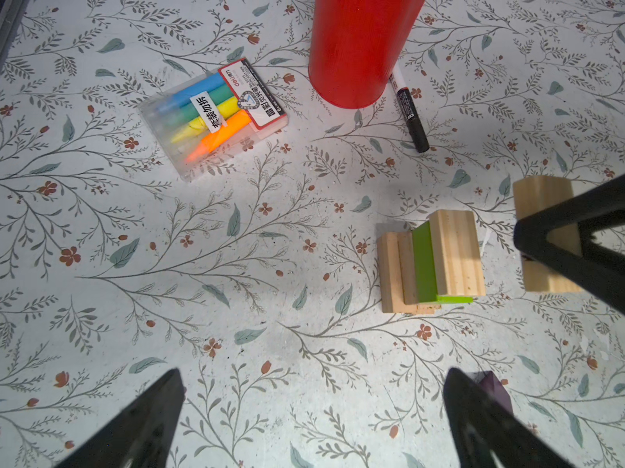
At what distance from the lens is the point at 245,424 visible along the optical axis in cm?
23.9

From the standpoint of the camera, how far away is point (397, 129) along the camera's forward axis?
0.340 meters

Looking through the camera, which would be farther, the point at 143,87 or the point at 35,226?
the point at 143,87

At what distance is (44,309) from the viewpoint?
24.8 centimetres

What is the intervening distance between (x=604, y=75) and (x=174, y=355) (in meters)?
0.685

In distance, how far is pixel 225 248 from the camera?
279 millimetres

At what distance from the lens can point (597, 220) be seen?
0.453ft

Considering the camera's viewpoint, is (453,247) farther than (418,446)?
No

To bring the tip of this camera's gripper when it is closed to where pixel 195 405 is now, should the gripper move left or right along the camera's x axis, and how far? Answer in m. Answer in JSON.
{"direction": "left", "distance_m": 0.106}

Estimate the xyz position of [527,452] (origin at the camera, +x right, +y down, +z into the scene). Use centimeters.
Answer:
(5.0, 4.7, 6.1)

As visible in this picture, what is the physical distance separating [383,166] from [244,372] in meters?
0.262

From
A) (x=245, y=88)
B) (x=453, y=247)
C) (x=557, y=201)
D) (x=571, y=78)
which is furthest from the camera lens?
(x=571, y=78)

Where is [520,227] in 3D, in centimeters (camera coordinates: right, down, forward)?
(11.5, -0.3, 14.5)

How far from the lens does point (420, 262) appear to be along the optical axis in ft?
0.726

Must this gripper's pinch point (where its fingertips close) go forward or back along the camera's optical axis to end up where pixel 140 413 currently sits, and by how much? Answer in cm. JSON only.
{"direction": "back", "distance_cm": 2.1}

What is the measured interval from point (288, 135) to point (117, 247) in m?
0.216

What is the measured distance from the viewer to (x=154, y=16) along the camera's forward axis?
1.143 feet

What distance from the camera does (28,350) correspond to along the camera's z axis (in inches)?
9.36

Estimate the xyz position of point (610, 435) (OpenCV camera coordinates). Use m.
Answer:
(0.304, 0.192, 0.267)

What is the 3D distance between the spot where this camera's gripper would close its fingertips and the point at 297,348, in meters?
0.175

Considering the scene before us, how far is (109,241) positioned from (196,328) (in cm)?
12.3

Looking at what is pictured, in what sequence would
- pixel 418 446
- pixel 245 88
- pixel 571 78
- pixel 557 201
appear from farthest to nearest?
pixel 571 78, pixel 245 88, pixel 418 446, pixel 557 201

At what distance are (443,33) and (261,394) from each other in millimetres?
508

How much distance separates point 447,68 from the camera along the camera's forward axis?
0.376 meters

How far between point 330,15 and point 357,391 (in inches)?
13.48

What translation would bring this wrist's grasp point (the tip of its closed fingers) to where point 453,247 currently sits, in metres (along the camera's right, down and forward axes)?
(0.103, -0.042, 0.097)
